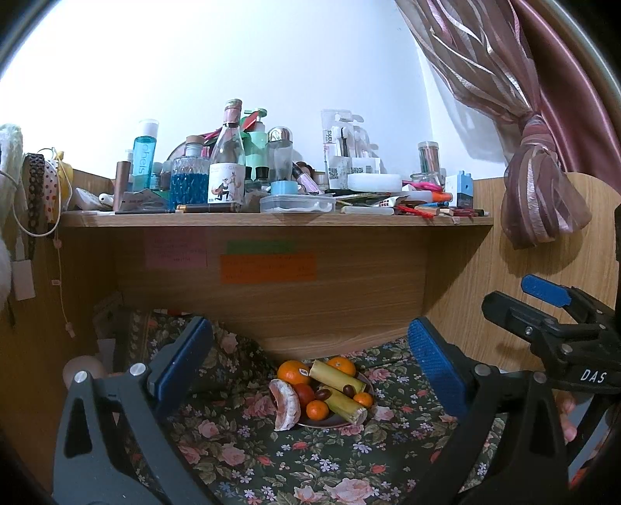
Q1. The small dark-brown oval fruit at (322, 395) is the destination. Which way should the floral cloth at (223, 430) be pushed: left or right?
A: left
B: right
A1. B: right

Q2. To land on the small dark-brown oval fruit at (322, 395), should the sticker at (238, 269) move up or down on screen?
A: down
B: up
A2. A: down

Q3. Seen from the wrist camera, is moving the plate at (333, 421) toward the sticker at (238, 269) a move to the right or to the left?
A: right
B: left
A3. B: left

Q4. Express, in the camera's frame, the shift needed to bring the pink peeled citrus segment at (287, 404) to the location of the plate at (333, 421): left/right, up/down, forward/back.
A: left: 2.8 inches, up: 1.4 inches, back: 0.2 inches
B: right: 2.8 inches, down: 1.4 inches, back: 0.2 inches
C: right: 2.8 inches, up: 1.4 inches, back: 0.2 inches
D: left: 2.8 inches, down: 1.4 inches, back: 0.2 inches
A4. B: right: 2.8 inches, down: 1.4 inches, back: 0.2 inches

Q5. In the picture, does the path from the floral cloth at (223, 430) to the sticker at (238, 269) go down or up?
A: up
B: down
A5. A: up

